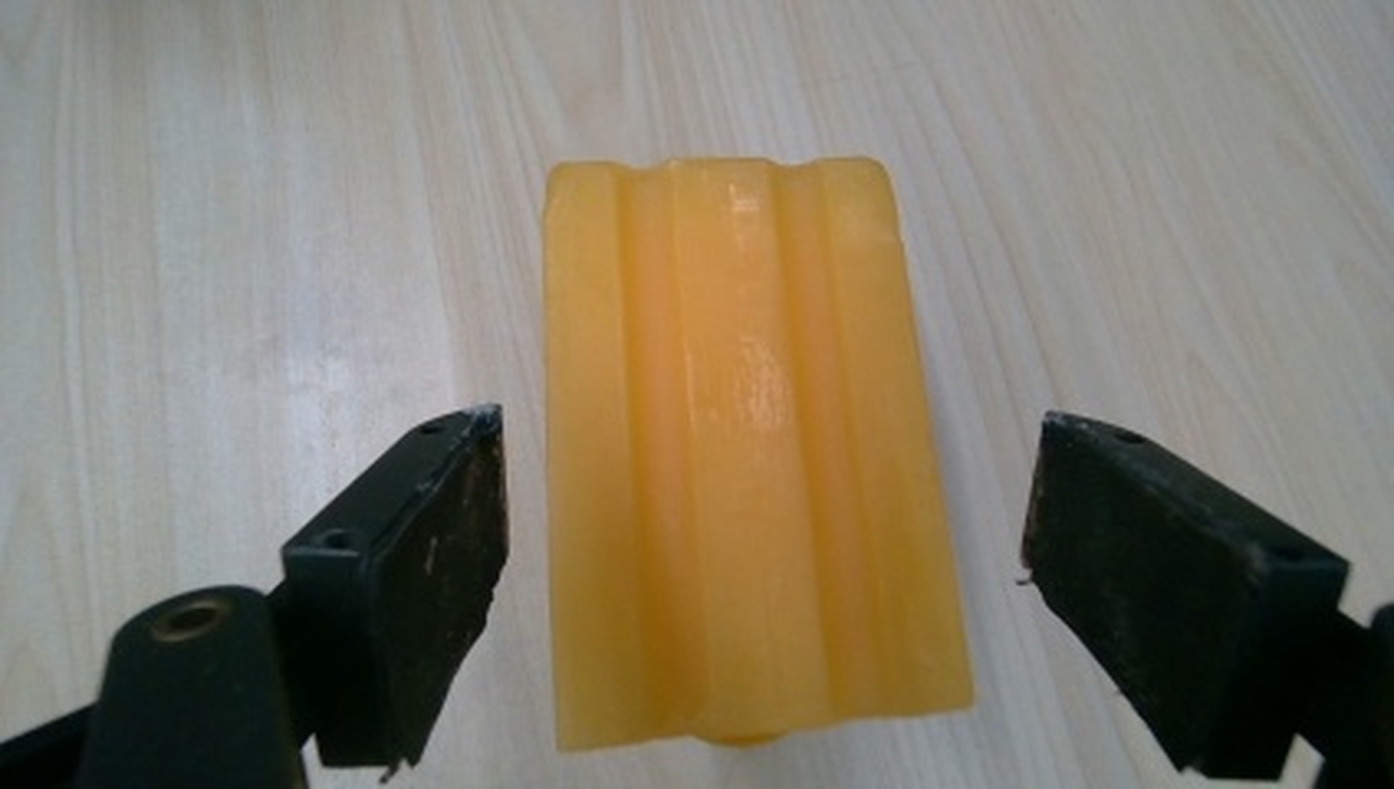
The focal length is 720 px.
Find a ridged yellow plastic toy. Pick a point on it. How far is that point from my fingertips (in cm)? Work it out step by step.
Where the fingertips would meet: pixel (752, 435), depth ≈ 11.2 cm
Ridged yellow plastic toy: pixel (747, 445), depth ≈ 12.9 cm
Ahead = object depth - fingertip depth = 12.9 - 11.2 = 1.7 cm
Right of the fingertips ≈ 0.1 cm
Down from the fingertips ≈ 0.3 cm
Distance = √(ahead² + right² + down²) = √(1.7² + 0.1² + 0.3²) = 1.7 cm
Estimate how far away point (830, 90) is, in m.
0.252
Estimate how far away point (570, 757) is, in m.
0.192
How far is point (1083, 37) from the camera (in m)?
0.267
